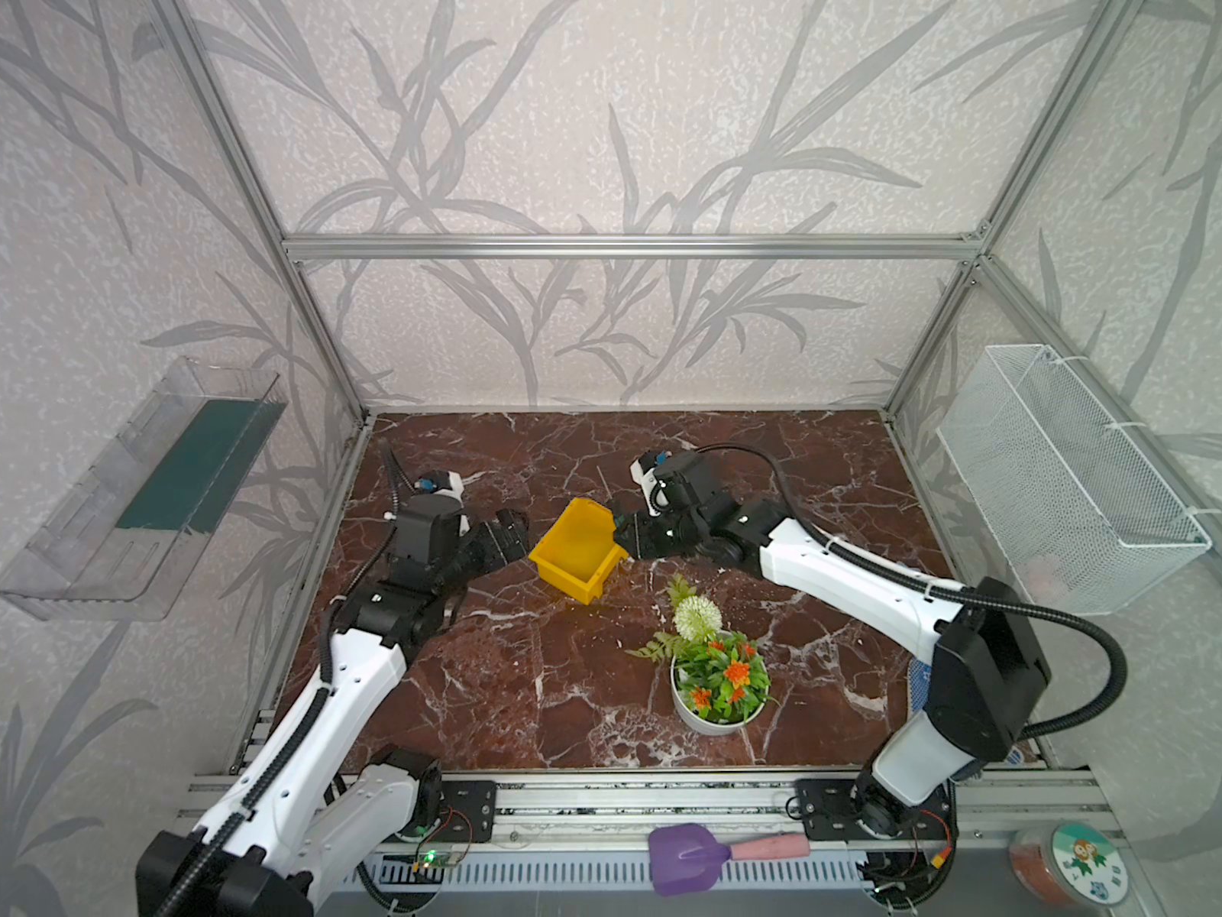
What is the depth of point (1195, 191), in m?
0.650
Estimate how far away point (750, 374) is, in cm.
121.9
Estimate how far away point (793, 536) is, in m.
0.573
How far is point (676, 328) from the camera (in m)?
1.128
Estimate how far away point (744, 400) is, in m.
1.276
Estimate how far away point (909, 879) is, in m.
0.723
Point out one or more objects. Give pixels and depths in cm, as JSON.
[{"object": "white wire mesh basket", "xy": [1084, 516], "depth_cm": 64.5}, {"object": "potted artificial flowers", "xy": [721, 675], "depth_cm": 68.5}, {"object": "purple pink toy spatula", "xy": [686, 857], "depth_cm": 70.6}]
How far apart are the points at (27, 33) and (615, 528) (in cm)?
84.0
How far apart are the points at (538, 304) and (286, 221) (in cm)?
43.8
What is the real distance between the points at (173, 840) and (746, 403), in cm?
115.8
